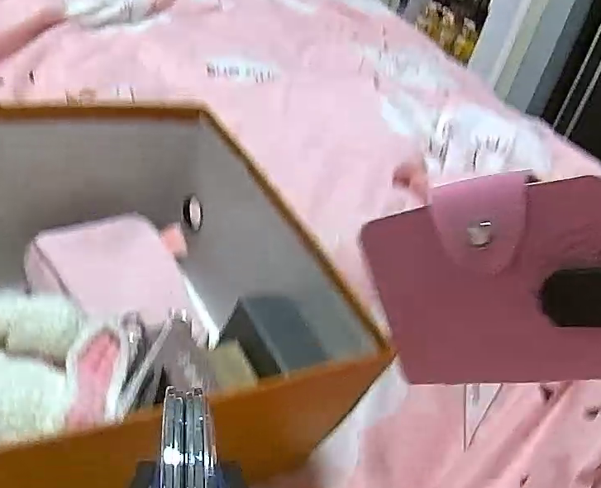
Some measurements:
### Compute the depth of the point at (546, 26) in camera coordinates. (Unit: cm)
It's 213.6 centimetres away.

### What's the distance from my viewpoint to the point at (66, 381)? (Unit: cm)
Looks like 23.7 centimetres.

### Please report the distance between the lens and the point at (125, 135). (Unit: cm)
38.4 centimetres or so.

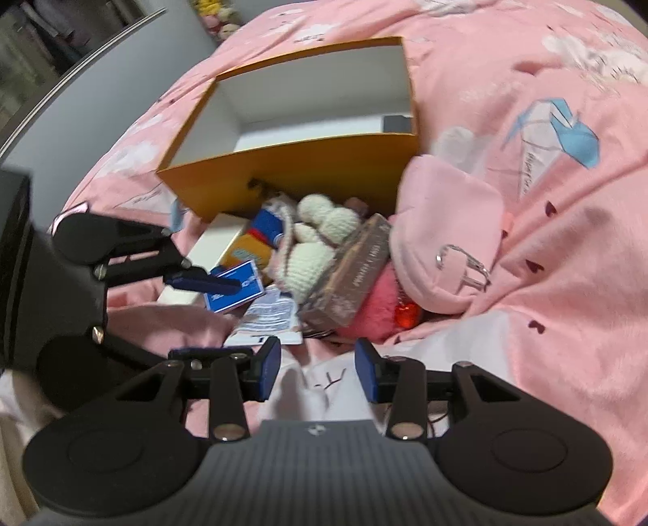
### Compute the depth of the point at (318, 58) in camera coordinates. (Unit: cm)
It's 35.3 centimetres away.

### What's the distance from my viewpoint to the point at (304, 178)? (Unit: cm)
Looks like 29.8 centimetres.

### Please report the distance between the lens and the point at (295, 266). (Unit: cm)
27.0 centimetres or so.

